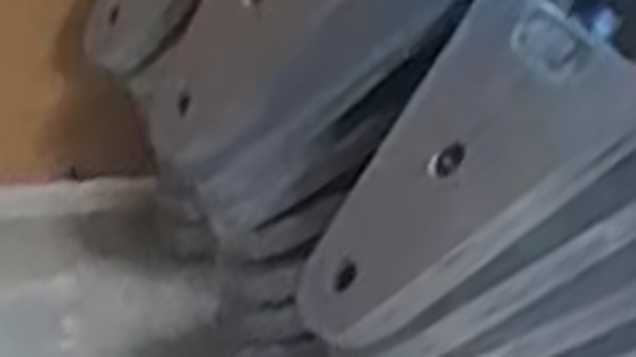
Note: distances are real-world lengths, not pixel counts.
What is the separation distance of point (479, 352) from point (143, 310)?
0.473 ft

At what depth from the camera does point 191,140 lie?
1.397 ft

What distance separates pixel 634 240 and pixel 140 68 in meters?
0.18

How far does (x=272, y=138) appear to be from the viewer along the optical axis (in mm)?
423

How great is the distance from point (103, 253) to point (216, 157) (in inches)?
3.98

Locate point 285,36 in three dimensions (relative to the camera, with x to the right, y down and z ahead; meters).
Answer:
(-0.009, -0.038, 0.423)

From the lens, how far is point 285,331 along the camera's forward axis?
0.45 meters

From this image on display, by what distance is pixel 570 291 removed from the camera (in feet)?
1.21

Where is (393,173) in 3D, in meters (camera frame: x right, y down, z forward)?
(0.018, -0.001, 0.380)

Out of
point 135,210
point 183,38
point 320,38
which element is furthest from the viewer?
point 135,210

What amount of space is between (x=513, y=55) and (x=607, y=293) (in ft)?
0.20

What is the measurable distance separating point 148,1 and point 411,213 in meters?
0.15

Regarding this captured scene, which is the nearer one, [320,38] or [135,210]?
[320,38]

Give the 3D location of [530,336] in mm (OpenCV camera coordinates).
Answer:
(50, 38, 374)

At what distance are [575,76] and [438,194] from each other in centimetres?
4.1

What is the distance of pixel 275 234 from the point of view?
43.9cm

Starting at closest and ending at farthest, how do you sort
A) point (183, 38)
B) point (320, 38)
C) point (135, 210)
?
point (320, 38), point (183, 38), point (135, 210)

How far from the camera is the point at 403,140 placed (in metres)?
0.39

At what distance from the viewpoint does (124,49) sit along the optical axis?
488 mm

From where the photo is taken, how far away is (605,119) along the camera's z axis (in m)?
0.35

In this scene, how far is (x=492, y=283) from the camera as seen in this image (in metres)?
0.36

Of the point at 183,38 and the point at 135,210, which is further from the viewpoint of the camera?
the point at 135,210
